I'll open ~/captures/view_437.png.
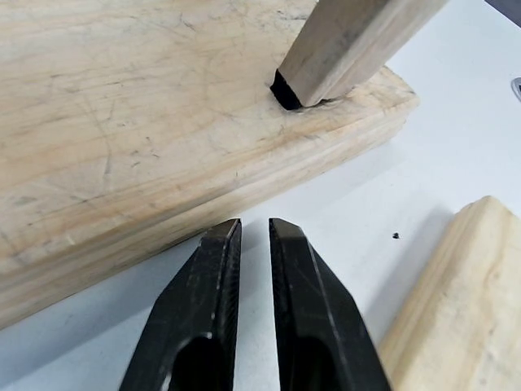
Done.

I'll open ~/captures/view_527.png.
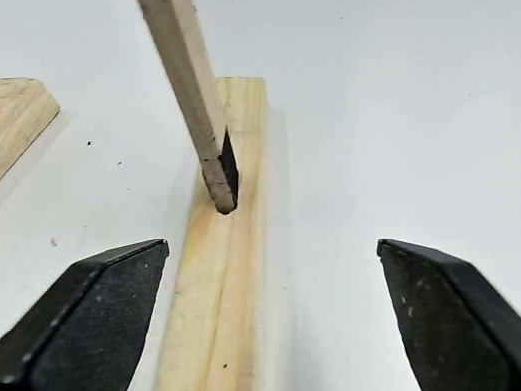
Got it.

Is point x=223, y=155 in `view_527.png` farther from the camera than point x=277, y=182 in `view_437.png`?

Yes.

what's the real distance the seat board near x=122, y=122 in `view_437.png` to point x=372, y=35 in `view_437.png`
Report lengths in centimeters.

8.6 centimeters.

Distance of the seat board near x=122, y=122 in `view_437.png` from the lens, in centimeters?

8.7 centimeters.

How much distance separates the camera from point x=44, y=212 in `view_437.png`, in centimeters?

6.9 centimeters.

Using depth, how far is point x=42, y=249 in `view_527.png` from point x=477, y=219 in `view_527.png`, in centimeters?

23.0 centimeters.

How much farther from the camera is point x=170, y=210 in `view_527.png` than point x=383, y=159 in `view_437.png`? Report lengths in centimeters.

3.4 centimeters.

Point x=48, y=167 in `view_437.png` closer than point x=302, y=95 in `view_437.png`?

Yes.

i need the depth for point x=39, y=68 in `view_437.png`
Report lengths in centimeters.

9.3 centimeters.

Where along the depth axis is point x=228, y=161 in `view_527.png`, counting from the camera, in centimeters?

13.3 centimeters.

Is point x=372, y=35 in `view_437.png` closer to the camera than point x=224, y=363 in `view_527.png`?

Yes.

